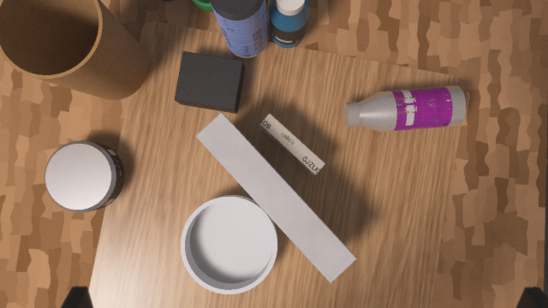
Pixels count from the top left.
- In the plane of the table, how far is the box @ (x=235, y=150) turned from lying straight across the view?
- 47 degrees
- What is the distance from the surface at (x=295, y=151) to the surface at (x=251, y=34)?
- 13.5 cm
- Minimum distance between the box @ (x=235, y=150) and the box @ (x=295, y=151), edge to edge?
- 2.2 cm
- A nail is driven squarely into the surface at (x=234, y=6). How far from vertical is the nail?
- 0 degrees
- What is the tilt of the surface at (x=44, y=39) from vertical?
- 3 degrees
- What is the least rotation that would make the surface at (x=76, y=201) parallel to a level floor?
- 0 degrees
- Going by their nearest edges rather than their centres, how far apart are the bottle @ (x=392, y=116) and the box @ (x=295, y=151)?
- 5.2 cm
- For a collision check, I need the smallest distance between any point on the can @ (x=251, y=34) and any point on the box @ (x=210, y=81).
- 1.1 cm
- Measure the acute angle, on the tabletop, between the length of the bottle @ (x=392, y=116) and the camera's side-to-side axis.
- 5 degrees
